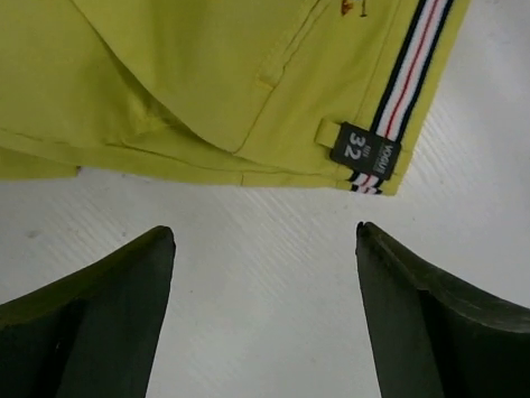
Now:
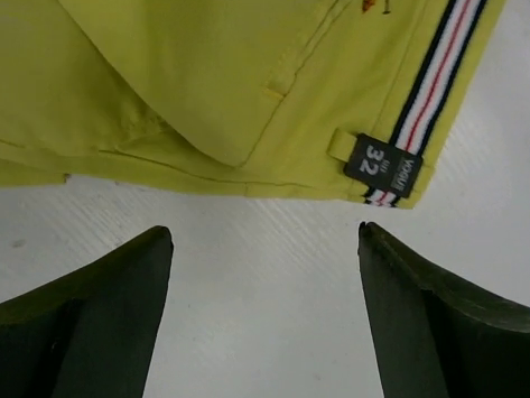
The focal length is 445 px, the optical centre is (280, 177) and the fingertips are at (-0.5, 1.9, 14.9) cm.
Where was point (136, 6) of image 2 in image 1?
[143, 9]
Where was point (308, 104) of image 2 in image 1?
[296, 96]
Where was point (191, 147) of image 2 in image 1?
[191, 137]
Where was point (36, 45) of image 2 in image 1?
[55, 44]
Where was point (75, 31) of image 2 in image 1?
[89, 31]
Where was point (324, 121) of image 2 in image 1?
[311, 111]
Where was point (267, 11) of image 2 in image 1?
[257, 12]
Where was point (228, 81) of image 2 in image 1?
[224, 73]
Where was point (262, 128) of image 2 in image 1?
[255, 116]
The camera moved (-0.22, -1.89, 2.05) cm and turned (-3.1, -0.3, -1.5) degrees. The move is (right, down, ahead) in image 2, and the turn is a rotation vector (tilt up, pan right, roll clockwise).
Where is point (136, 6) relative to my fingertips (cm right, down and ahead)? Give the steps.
Match in image 1: (143, 9)
Lens distortion: small
With the camera's turn undone = (143, 9) rotated by (3.1, 0.3, 1.5) degrees = (147, -22)
Disparity in y = -22 - 6 = -28 px
Pixels from centre = -22 - 177 = -199 px
Depth = (focal length * move down - pixels from centre * move ahead) / disparity = (445 * (-1.89) - (-199) * 2.05) / (-28) = (-841.05 - (-407.95)) / (-28) = -433.1 / (-28) = 15.5 cm
Right of the camera = (x - centre x) * depth / focal length = (136 - 280) * 15.5 / 445 = -5.0 cm
Down from the camera = (y - centre y) * depth / focal length = (6 - 177) * 15.5 / 445 = -6.0 cm
Offset = (right, down, depth) - fingertips = (-5.0, -6.0, 15.5) - (-0.5, 1.9, 14.9) = (-4.5, -7.9, 0.6) cm
Between the fingers? no
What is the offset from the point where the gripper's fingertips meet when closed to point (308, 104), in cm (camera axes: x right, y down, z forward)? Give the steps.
Match in image 1: (296, 96)
Lens distortion: small
With the camera's turn undone = (296, 96) rotated by (3.1, 0.3, 1.5) degrees = (301, 71)
Disparity in y = 71 - 104 = -33 px
Pixels from centre = 71 - 177 = -106 px
Depth = (focal length * move down - pixels from centre * move ahead) / disparity = (445 * (-1.89) - (-106) * 2.05) / (-33) = (-841.05 - (-217.3)) / (-33) = -623.75 / (-33) = 18.9 cm
Right of the camera = (x - centre x) * depth / focal length = (308 - 280) * 18.9 / 445 = 1.2 cm
Down from the camera = (y - centre y) * depth / focal length = (104 - 177) * 18.9 / 445 = -3.1 cm
Offset = (right, down, depth) - fingertips = (1.2, -3.1, 18.9) - (-0.5, 1.9, 14.9) = (1.7, -5.0, 4.0) cm
Between the fingers? no
